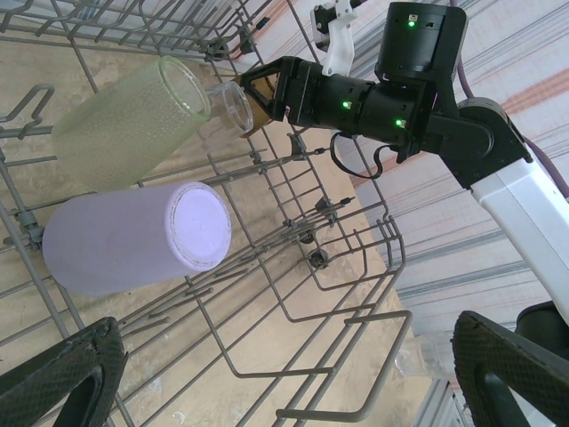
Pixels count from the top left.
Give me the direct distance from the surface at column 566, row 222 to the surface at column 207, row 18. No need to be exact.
about 519 mm
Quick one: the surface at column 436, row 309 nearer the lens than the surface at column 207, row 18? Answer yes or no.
no
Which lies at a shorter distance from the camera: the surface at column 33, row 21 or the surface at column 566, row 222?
the surface at column 566, row 222
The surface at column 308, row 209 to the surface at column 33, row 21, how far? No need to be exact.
about 455 mm
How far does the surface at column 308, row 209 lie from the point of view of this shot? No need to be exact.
about 627 mm
